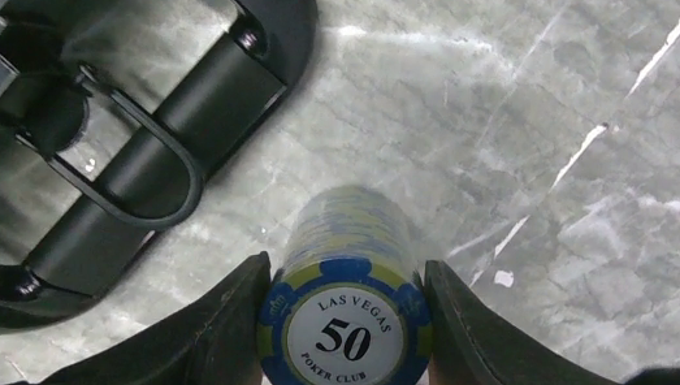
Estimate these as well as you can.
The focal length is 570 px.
State how much farther from the camera the surface at (473,50) is than the surface at (216,344). Reply in plain English.
Answer:
By about 8 centimetres.
How far back is the surface at (607,362) relative to the surface at (254,46), as seen by the camera? Reply in plain English.
Answer:
5 centimetres behind.
How far back from the lens is the surface at (601,359)? Reply in plain English.
Answer:
I'd say 20 centimetres.
At what distance from the camera does the surface at (200,77) appear? Reply in plain English.
Answer:
16 centimetres from the camera.
Tell me how far into the scene the surface at (421,20) sits, measured from the camera. Reply in plain English.
Answer:
The camera is 18 centimetres from the surface at (421,20).
